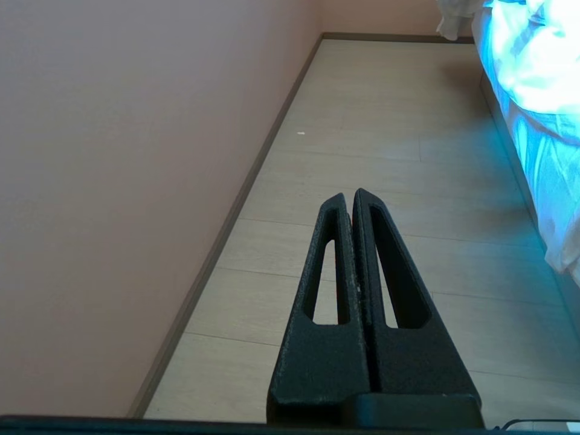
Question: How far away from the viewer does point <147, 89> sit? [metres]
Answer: 0.721 m.

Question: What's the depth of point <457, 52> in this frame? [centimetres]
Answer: 223.2 cm.

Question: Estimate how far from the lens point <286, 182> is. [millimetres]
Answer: 1333 mm.

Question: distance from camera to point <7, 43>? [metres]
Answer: 0.455 m.

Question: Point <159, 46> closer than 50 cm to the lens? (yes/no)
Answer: No.

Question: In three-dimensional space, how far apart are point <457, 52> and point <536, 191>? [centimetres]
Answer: 188.8 cm.

